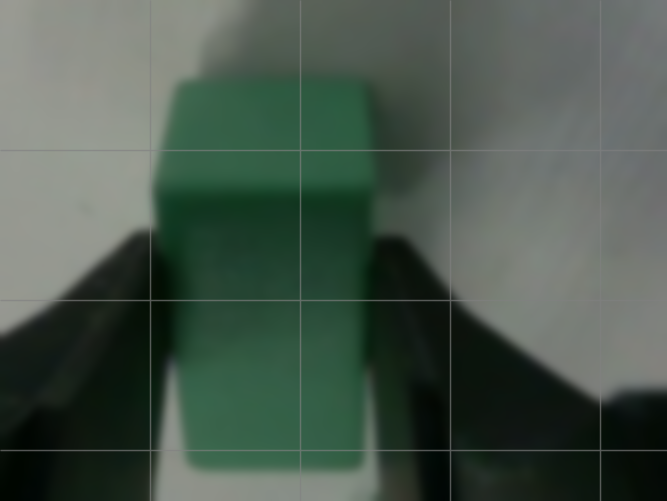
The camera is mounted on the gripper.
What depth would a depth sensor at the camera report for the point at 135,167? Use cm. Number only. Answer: 16.5
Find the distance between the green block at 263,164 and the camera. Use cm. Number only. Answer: 13.0
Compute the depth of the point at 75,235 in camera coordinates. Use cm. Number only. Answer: 17.8
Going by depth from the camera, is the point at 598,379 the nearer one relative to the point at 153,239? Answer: No.
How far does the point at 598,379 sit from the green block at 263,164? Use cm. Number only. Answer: 8.1
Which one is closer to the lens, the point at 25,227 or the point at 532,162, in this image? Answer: point at 532,162
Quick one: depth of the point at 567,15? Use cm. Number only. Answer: 13.2
